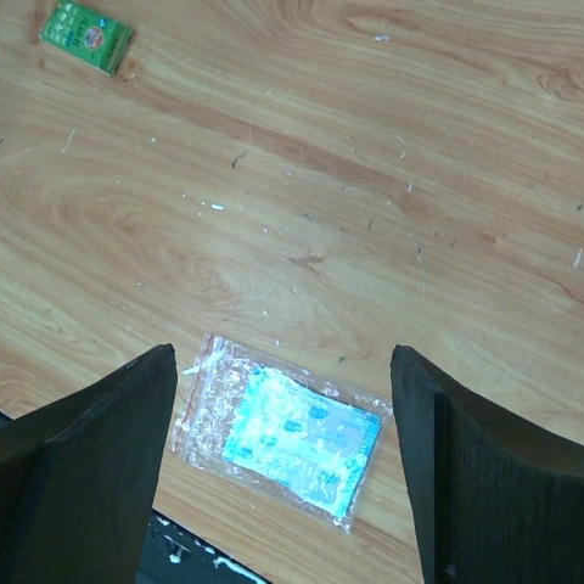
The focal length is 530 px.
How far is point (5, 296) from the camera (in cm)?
39.9
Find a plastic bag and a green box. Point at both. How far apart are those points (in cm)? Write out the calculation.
Plastic bag: at (276, 428), depth ≈ 33.8 cm
Green box: at (80, 31), depth ≈ 36.3 cm
Offset in the image plane ≈ 30.4 cm
Depth offset = 36.3 - 33.8 = 2.5 cm
Straight-line distance = √(offset in the image plane² + depth offset²) = √(30.4² + 2.5²) = 30.5 cm
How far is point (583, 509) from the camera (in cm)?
4.8
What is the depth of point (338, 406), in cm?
33.0
